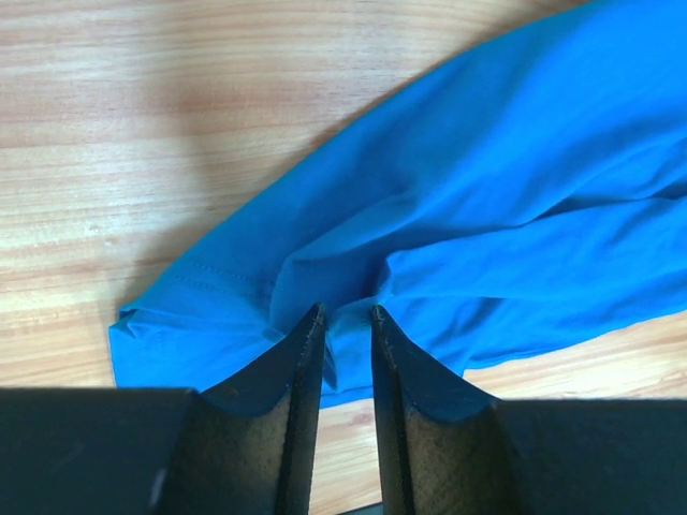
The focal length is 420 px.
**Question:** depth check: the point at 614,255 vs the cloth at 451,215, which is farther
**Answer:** The point at 614,255.

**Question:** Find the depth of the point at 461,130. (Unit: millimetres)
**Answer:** 147 mm.

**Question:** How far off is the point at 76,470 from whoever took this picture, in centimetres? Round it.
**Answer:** 3 cm.

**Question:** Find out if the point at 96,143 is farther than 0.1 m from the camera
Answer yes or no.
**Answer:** Yes.

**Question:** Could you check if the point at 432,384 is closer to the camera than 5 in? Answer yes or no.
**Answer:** Yes.

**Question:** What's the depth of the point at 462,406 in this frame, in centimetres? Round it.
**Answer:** 7 cm.

